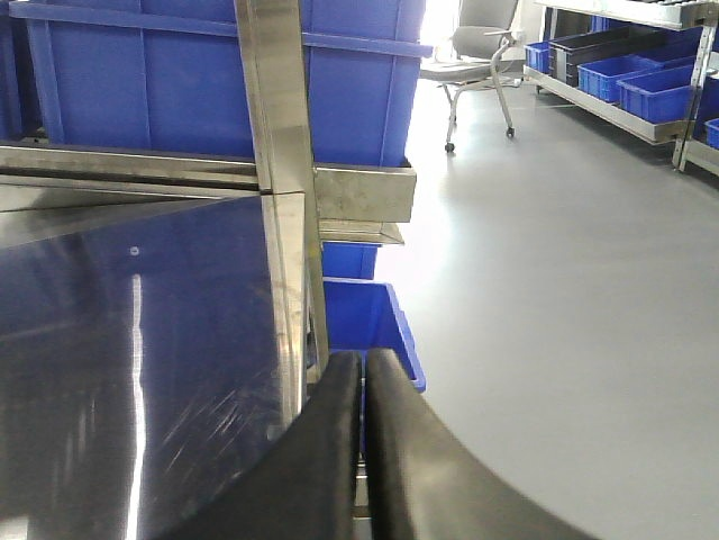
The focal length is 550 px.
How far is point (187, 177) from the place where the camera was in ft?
2.25

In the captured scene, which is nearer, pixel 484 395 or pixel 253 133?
pixel 253 133

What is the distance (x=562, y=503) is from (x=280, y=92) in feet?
3.47

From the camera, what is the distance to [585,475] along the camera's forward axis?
4.123ft

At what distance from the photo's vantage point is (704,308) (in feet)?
5.96

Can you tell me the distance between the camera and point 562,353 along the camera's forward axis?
163.4cm

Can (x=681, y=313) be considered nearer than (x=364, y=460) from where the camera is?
No

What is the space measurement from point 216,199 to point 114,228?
0.12 meters

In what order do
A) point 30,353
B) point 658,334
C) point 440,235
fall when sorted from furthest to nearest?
point 440,235, point 658,334, point 30,353

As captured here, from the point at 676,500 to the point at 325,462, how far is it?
4.607 feet

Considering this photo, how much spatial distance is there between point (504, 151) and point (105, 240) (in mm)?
3057

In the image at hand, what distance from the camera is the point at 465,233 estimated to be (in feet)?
7.77

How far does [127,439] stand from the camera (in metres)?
0.33

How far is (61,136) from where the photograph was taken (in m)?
0.70

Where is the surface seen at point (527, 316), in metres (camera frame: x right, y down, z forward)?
(0.549, 0.209, 1.808)

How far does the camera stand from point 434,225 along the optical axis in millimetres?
2456

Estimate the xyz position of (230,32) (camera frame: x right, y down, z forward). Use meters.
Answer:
(-0.147, -0.255, 0.648)
